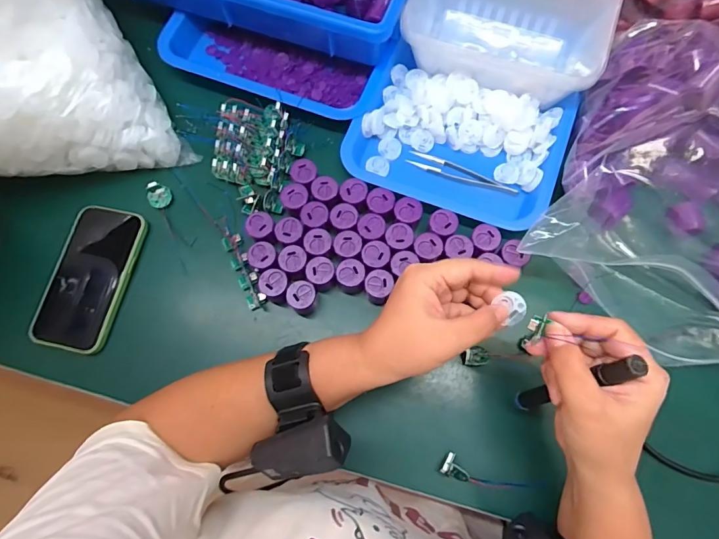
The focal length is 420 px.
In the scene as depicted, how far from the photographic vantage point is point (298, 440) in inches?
11.96

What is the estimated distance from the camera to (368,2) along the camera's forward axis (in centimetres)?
47.1

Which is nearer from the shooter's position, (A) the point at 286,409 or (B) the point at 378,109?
(A) the point at 286,409

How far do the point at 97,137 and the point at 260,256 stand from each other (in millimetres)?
204

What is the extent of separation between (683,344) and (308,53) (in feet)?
1.691

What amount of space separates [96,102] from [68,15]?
0.089 metres

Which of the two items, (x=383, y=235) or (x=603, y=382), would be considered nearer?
(x=603, y=382)

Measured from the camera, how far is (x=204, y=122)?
46.4 cm

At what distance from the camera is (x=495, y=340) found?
405mm

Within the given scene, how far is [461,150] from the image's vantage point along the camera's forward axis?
469 millimetres

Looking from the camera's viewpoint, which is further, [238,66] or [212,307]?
[238,66]

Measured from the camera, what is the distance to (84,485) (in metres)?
0.264

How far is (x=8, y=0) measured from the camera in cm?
39.6

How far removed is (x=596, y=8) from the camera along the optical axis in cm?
45.2

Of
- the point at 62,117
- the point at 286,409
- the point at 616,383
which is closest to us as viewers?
the point at 616,383

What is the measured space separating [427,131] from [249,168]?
20.4 cm

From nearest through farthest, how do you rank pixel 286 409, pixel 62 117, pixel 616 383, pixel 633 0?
pixel 616 383, pixel 286 409, pixel 62 117, pixel 633 0

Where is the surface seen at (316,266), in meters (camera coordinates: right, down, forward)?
(-0.041, -0.003, 0.413)

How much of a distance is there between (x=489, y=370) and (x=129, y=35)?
22.05 inches

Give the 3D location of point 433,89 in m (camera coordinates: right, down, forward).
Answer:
(0.082, -0.197, 0.461)

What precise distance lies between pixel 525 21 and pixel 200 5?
0.378 metres

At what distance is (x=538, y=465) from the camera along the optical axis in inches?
14.43

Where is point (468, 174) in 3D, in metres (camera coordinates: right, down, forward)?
(0.121, -0.104, 0.462)
